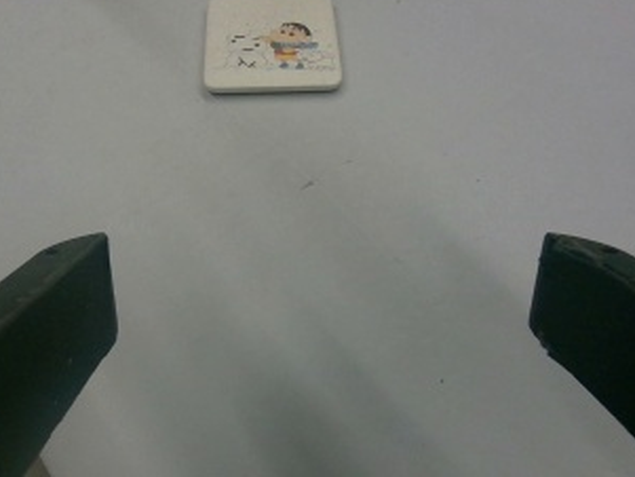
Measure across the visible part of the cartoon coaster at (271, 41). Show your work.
True span ≈ 5.6 cm
Opposite edges: (207, 43), (336, 43)
Apparent span = 336 - 207 = 129 px
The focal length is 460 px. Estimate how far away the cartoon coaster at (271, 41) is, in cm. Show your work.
Depth = focal length · true span / apparent span = 460 · 5.6 / 129 = 20.0 cm
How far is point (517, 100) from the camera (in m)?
0.191
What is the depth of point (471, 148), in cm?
18.0
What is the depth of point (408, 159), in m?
0.178
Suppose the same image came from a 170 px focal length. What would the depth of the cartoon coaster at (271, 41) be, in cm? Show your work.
Depth = focal length · true span / apparent span = 170 · 5.6 / 129 = 7.4 cm
